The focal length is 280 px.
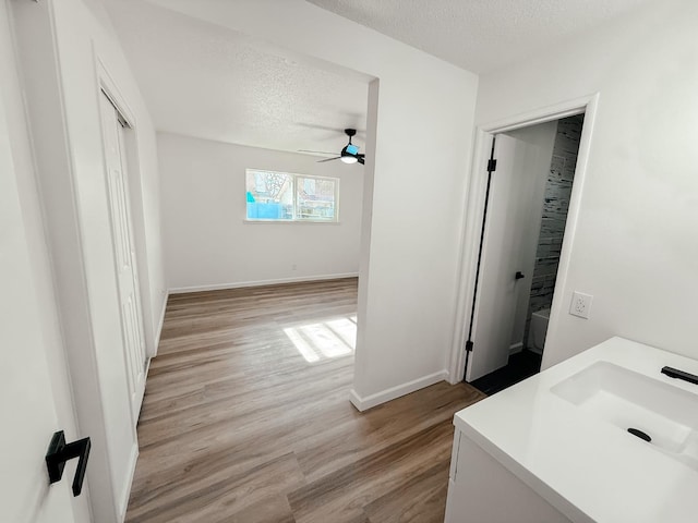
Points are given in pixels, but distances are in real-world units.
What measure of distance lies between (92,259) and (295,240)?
436 centimetres

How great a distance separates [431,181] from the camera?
205 cm

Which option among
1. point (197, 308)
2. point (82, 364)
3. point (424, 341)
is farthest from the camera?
point (197, 308)

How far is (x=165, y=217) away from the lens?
4363 mm

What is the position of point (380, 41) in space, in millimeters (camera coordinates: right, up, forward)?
(183, 1297, 1673)

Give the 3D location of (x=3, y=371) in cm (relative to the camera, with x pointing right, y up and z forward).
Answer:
(-54, -17, 44)

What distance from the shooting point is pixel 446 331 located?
2430 mm

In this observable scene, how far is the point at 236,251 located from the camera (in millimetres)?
4961

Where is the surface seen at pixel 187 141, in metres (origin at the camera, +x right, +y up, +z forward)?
(-2.47, 1.84, 4.33)

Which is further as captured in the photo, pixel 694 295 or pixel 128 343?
pixel 128 343

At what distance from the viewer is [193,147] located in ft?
14.4

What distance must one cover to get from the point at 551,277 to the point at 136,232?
166 inches

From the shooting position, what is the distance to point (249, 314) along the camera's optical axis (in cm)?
390

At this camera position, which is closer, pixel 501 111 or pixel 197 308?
pixel 501 111

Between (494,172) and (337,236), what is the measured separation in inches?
157

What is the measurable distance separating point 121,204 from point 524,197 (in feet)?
10.1

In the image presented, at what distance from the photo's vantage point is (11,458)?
0.44 metres

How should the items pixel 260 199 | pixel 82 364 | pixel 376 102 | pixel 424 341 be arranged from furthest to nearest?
pixel 260 199 > pixel 424 341 > pixel 376 102 > pixel 82 364

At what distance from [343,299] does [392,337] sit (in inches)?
103

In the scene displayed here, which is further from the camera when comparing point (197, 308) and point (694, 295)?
point (197, 308)

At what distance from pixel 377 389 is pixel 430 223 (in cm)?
132

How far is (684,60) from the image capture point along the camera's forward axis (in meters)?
1.24

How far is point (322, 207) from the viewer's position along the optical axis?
18.7 feet
